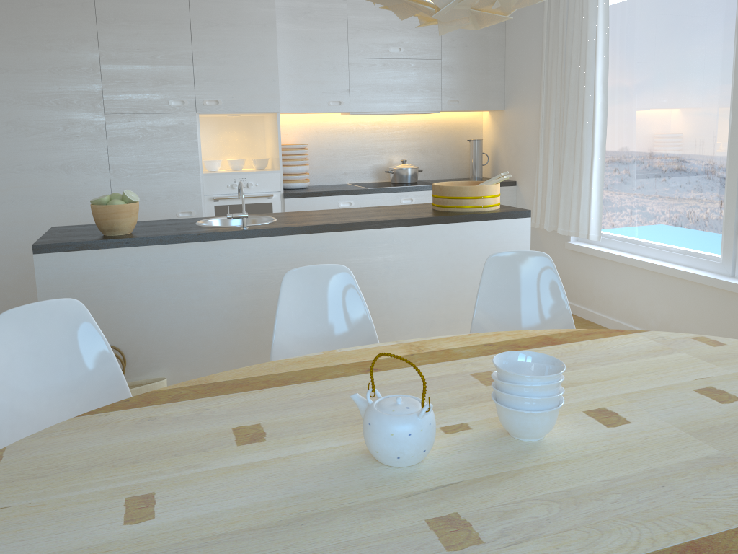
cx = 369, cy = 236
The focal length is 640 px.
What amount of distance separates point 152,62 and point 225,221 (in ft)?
5.37

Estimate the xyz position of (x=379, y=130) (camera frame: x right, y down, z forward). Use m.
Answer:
(0.09, -0.93, 5.58)

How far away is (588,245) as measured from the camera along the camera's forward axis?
458cm

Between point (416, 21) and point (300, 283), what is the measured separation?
3.46 metres

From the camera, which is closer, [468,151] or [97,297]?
[97,297]

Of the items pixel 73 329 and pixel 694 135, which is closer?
pixel 73 329

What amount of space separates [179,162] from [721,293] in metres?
3.54

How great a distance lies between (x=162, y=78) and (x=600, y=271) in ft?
10.9

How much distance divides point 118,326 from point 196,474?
69.0 inches

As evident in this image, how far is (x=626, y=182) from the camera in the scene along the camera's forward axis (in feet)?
14.1

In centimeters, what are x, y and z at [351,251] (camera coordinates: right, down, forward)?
(-9, 7, 311)

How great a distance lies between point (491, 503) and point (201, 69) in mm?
3983

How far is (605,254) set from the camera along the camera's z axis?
435 cm

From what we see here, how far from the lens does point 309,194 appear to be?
4.85 m

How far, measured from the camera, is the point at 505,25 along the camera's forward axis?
5405 mm

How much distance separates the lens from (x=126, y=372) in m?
2.85

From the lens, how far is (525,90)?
5.19 m

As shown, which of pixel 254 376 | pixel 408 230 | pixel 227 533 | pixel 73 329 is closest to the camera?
pixel 227 533

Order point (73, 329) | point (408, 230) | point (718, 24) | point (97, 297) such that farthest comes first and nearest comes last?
point (718, 24) > point (408, 230) > point (97, 297) > point (73, 329)

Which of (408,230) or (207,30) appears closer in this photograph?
(408,230)

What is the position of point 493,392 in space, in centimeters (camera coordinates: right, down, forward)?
(27, 34, 139)

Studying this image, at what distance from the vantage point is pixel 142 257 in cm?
280

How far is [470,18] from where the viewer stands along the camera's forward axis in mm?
1328
